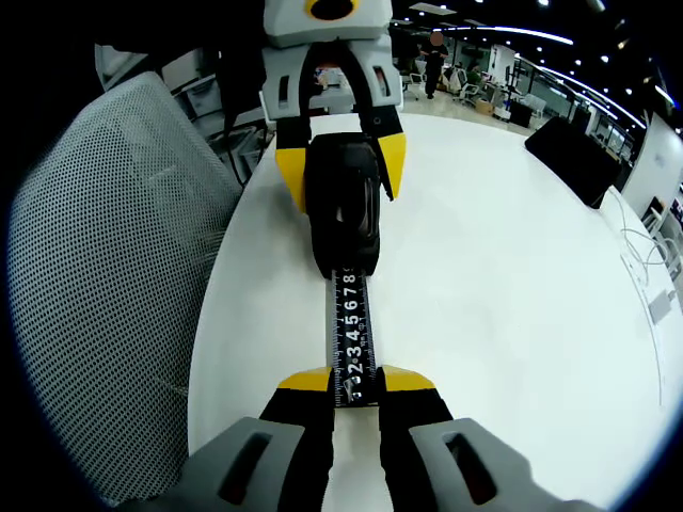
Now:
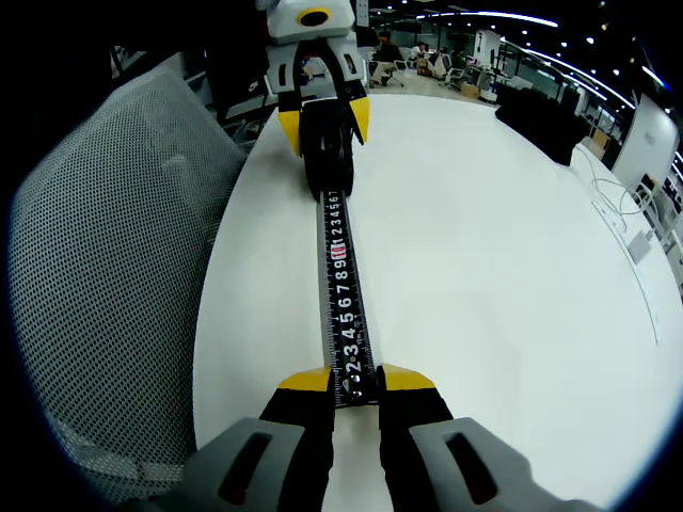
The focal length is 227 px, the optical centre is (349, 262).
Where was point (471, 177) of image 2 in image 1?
[513, 241]
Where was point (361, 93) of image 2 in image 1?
[395, 126]
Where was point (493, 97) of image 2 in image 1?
[507, 115]
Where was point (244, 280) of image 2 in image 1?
[235, 384]
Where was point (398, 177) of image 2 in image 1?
[431, 243]
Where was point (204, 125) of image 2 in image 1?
[191, 149]
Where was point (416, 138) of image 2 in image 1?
[449, 178]
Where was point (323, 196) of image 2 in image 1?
[336, 278]
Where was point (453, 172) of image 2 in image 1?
[493, 234]
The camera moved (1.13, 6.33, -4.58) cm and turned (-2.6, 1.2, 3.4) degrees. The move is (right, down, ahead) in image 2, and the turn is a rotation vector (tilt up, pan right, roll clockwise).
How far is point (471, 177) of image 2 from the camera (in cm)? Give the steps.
Same point in image 1: (513, 241)
Lens distortion: too large to triangulate
Estimated depth ≈ 23.1 cm
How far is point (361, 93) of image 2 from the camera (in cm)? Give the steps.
Same point in image 1: (395, 126)
Lens distortion: too large to triangulate
Estimated depth ≈ 17.5 cm
